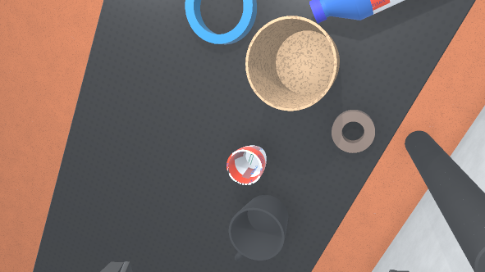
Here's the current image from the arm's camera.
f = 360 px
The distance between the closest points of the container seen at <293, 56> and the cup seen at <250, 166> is 8.9 centimeters.
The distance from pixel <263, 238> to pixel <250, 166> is 12.4 centimeters.
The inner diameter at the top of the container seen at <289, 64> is 9.6 centimeters.
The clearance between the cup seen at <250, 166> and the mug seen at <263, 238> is 3.4 centimeters.
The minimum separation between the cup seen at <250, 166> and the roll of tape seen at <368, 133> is 10.4 centimeters.
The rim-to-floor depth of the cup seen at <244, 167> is 6.1 centimeters.
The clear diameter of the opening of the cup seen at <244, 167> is 4.9 centimeters.
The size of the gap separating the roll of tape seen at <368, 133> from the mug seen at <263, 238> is 13.2 centimeters.
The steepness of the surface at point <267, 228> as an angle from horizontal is 1°.
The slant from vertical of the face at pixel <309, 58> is 90°.
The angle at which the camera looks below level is 69°.
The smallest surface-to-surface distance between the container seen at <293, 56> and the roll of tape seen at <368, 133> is 4.2 centimeters.
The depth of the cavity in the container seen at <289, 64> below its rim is 13.9 centimeters.
